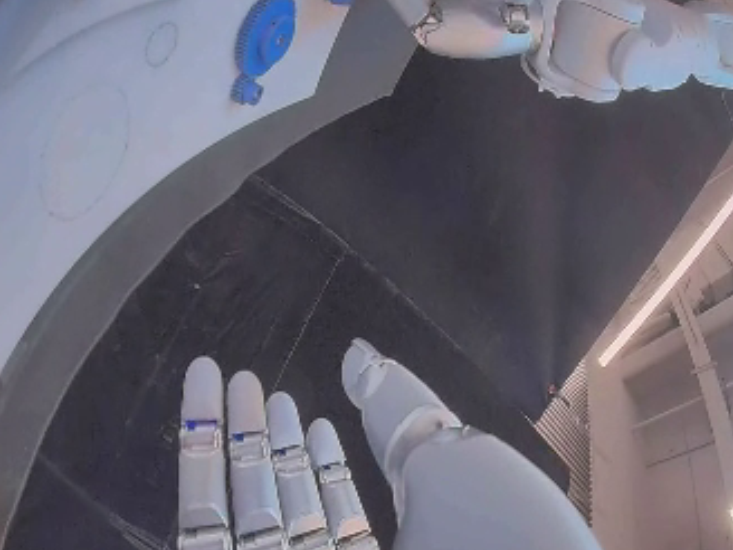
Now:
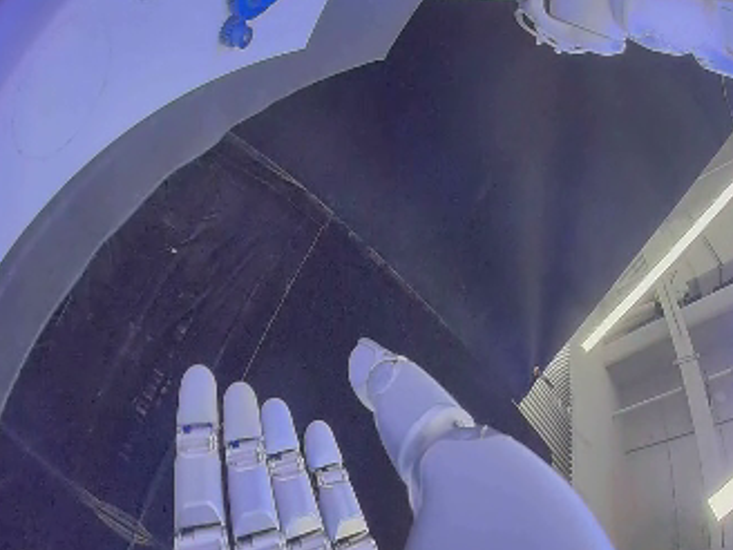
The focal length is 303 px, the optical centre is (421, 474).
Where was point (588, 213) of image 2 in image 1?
[597, 229]
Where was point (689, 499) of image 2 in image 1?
[711, 511]
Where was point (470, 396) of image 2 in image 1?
[487, 419]
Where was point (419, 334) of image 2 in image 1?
[435, 359]
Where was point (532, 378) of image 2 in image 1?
[549, 397]
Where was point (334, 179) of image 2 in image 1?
[347, 213]
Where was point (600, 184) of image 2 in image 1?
[607, 199]
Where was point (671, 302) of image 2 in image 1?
[686, 312]
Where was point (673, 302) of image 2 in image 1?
[689, 312]
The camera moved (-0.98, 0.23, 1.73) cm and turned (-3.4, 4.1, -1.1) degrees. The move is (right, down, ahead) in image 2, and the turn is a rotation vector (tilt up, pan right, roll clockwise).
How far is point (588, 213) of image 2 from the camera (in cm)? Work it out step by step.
Same point in image 1: (597, 229)
Lens distortion: too large to triangulate
Depth ≈ 85.4 cm
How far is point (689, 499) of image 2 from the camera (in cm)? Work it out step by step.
Same point in image 1: (711, 511)
Lens distortion: too large to triangulate
Depth ≈ 192.6 cm
